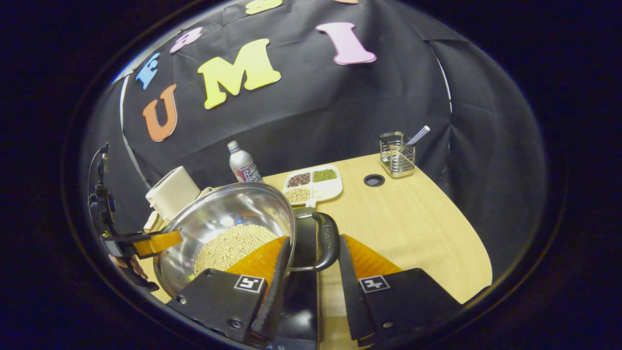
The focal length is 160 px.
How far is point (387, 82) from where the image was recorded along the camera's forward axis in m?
0.435

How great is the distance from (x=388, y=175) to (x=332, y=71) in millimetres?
454

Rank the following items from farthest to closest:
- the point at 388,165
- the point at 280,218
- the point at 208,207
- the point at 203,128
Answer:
the point at 203,128
the point at 388,165
the point at 208,207
the point at 280,218

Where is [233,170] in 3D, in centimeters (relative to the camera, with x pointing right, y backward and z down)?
(-20.0, -36.4, -2.5)

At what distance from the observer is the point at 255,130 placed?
1.856ft

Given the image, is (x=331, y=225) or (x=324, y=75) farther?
(x=324, y=75)

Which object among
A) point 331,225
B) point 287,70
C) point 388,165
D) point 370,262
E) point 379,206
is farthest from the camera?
point 287,70

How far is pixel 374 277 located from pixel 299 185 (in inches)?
14.34

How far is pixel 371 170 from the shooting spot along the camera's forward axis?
0.411m

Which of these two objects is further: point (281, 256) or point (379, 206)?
point (379, 206)

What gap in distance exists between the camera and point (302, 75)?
0.454 meters

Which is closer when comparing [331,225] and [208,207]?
[331,225]

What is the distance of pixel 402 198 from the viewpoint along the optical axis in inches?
11.34

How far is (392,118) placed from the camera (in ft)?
1.685

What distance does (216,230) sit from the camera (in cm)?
21.3

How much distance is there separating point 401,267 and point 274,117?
0.617 metres

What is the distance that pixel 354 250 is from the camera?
0.337ft

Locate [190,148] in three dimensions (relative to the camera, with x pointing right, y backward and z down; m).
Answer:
(-0.593, -0.582, -0.172)

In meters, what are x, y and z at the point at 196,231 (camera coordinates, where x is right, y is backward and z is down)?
(-0.202, -0.203, 0.103)

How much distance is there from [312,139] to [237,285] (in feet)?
1.905

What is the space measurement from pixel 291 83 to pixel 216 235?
0.573 m

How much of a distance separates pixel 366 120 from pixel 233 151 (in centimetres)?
47.1

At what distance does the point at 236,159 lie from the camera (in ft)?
1.158
